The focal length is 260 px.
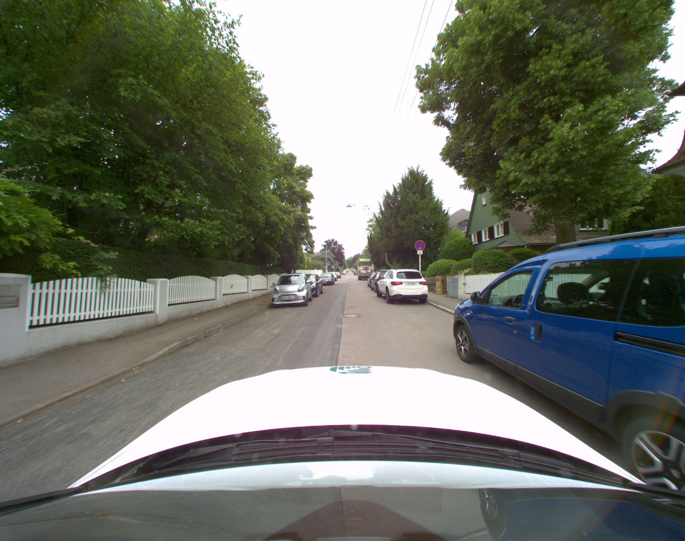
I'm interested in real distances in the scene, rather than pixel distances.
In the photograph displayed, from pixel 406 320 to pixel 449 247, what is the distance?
16918mm

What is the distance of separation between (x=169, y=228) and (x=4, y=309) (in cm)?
357

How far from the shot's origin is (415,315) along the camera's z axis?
28.7 feet

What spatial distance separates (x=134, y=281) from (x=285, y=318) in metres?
4.27

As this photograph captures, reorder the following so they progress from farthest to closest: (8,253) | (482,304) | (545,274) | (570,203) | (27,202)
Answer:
1. (570,203)
2. (8,253)
3. (27,202)
4. (482,304)
5. (545,274)

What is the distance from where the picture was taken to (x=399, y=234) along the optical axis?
83.8ft

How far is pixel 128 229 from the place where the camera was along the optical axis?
824 cm

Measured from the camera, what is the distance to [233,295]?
41.5ft

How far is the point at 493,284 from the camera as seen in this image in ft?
12.2

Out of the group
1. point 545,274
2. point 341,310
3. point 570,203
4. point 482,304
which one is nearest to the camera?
point 545,274

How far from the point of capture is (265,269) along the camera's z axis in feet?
62.7

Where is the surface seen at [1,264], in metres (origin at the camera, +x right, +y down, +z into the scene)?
(-6.30, -0.07, 4.66)

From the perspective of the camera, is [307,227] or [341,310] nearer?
[341,310]

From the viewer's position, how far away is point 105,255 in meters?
6.47

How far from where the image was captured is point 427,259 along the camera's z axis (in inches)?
1003

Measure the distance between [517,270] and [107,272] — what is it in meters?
8.35

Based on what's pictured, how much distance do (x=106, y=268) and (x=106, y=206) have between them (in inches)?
70.1

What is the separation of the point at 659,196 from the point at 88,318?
2319 cm

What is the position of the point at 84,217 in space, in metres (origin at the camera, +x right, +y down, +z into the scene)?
(-8.32, -1.63, 8.10)

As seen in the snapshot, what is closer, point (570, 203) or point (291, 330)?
point (291, 330)

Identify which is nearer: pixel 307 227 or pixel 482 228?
pixel 307 227

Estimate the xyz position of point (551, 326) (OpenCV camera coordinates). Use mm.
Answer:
(1948, 539, 2447)

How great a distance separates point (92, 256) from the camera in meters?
6.10
